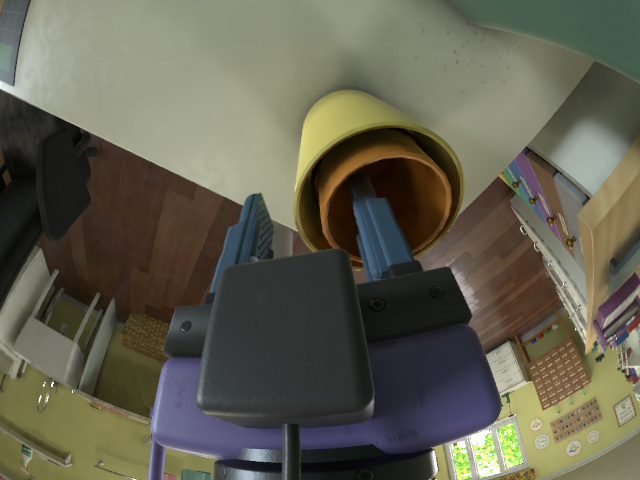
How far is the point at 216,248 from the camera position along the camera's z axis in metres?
1.34

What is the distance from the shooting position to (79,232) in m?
1.18

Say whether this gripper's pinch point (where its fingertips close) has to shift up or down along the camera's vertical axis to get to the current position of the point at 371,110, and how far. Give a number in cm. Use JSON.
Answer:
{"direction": "up", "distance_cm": 4.6}

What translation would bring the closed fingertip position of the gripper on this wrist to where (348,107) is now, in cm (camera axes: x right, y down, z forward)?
(2.4, -5.7, -1.6)

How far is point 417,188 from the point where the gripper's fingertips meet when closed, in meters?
0.07

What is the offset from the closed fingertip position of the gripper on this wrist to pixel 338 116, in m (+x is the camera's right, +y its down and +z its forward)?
(0.017, -0.046, -0.024)

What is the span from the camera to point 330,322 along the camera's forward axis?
0.04m

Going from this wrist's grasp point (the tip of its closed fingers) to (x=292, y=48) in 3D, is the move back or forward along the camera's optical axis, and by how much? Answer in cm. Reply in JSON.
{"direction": "forward", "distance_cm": 1.9}

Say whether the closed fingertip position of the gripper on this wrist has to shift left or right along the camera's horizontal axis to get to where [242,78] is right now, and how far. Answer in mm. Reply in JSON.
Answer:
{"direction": "left", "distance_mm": 63}

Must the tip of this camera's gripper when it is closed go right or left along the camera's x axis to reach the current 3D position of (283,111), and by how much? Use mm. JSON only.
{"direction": "left", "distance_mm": 27}

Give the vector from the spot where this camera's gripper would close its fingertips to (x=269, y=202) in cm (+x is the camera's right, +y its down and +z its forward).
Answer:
(-5.0, -1.9, 12.5)

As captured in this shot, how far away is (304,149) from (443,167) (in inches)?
3.41

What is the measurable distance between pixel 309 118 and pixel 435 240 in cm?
13.3

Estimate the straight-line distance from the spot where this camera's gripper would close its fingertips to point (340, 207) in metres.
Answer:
0.03

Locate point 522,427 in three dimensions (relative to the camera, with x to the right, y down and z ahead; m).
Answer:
(3.006, 2.783, 2.196)

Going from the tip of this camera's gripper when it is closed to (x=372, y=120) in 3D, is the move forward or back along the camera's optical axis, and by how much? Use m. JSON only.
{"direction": "back", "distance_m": 0.049}

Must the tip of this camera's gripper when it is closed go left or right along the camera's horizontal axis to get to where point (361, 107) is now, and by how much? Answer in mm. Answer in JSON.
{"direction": "right", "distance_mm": 31}

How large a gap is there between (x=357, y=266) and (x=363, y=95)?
0.423 ft

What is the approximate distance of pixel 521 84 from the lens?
0.608 feet

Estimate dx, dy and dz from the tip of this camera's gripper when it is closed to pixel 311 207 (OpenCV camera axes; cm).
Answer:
(0.1, 0.1, 2.1)
